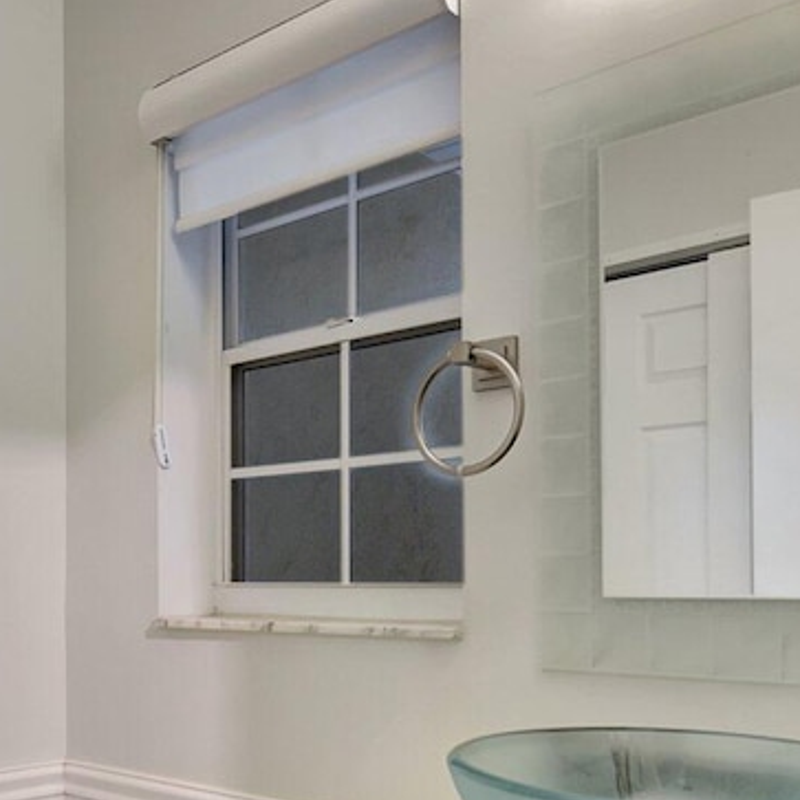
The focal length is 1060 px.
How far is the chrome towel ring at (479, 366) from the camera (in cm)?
144.6
